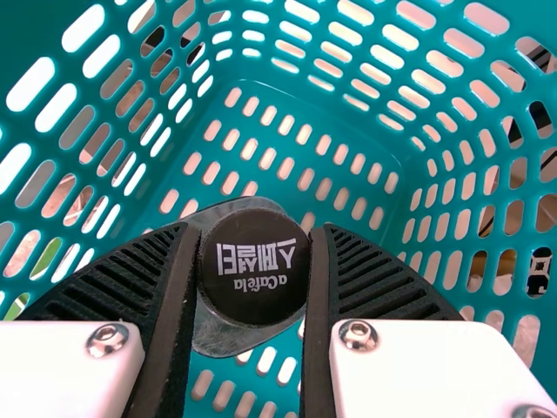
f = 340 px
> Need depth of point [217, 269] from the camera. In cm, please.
about 11.1 cm
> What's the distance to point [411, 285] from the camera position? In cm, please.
about 9.0 cm
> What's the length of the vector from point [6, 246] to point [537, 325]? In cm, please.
about 25.0 cm
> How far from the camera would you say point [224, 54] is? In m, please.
about 0.278 m
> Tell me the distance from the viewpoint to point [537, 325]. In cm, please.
about 15.0 cm
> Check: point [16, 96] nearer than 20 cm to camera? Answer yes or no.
yes
